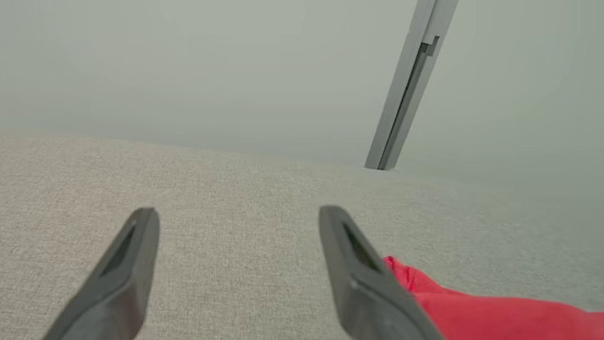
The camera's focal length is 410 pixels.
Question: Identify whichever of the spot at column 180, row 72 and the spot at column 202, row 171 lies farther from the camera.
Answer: The spot at column 180, row 72.

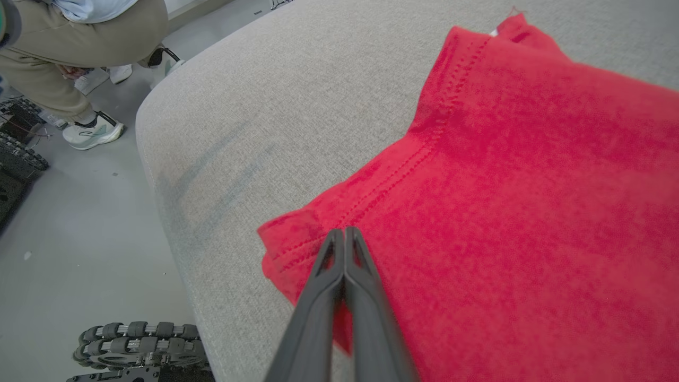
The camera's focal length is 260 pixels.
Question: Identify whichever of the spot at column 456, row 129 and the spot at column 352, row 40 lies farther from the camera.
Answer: The spot at column 352, row 40.

